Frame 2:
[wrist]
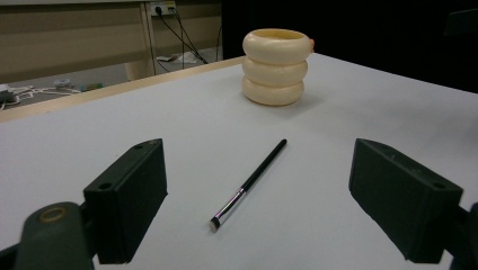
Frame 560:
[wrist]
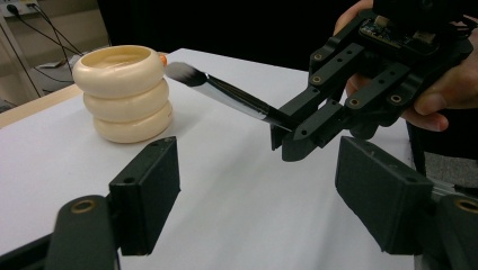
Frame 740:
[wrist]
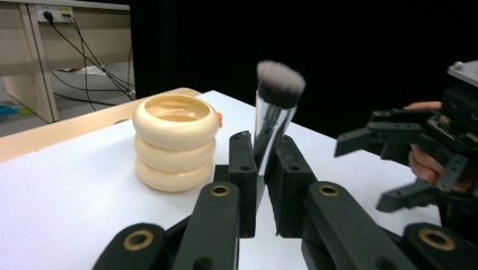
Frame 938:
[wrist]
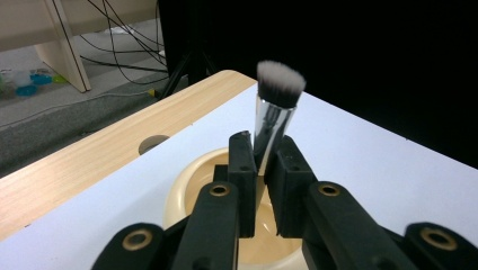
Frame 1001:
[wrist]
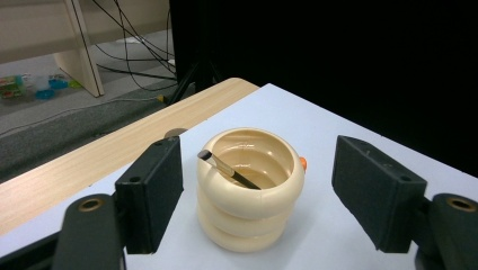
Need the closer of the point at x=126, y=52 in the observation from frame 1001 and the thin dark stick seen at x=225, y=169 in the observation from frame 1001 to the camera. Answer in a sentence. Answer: The thin dark stick seen at x=225, y=169 in the observation from frame 1001 is closer to the camera.
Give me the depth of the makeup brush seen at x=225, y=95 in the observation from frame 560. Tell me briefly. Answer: About 0.084 m.
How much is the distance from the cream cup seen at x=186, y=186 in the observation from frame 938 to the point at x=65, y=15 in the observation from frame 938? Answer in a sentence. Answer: The distance is about 1.414 m.
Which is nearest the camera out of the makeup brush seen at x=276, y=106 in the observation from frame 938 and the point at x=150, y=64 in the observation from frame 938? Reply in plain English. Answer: The makeup brush seen at x=276, y=106 in the observation from frame 938.
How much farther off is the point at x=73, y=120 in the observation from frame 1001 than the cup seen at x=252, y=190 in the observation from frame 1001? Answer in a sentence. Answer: It's 1.139 m farther away.
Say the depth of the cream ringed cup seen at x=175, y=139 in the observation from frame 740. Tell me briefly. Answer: Around 0.262 m.
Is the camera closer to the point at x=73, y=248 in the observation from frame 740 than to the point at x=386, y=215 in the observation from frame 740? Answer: yes
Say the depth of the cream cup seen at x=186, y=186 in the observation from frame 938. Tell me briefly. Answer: Around 0.150 m.
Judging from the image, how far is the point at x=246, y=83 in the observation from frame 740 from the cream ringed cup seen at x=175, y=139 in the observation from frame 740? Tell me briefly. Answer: 0.909 m or so.
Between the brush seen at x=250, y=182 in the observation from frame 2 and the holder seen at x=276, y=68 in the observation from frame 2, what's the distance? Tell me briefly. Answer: Roughly 0.181 m.
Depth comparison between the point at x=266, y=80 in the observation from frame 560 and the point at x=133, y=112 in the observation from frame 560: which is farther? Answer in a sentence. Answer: The point at x=266, y=80 in the observation from frame 560 is the farther one.
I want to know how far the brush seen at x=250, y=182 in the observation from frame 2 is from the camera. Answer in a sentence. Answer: I'd say 0.236 m.
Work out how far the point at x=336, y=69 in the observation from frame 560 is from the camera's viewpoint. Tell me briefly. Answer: Depth: 0.162 m.
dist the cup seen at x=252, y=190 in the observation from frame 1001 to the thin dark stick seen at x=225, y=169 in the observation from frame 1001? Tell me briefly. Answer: Straight line: 0.032 m.
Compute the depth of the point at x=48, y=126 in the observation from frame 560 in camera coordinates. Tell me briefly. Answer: About 0.340 m.
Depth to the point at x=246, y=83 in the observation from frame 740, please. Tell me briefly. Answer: About 1.132 m.
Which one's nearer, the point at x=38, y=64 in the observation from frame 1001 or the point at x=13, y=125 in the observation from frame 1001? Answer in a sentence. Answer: It's the point at x=13, y=125 in the observation from frame 1001.
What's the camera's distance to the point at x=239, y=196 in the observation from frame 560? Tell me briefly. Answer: About 0.250 m from the camera.
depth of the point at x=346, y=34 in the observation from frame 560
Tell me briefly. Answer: Maybe 0.174 m.
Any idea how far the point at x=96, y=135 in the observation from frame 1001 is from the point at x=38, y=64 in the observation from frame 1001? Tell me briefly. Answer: ~0.978 m
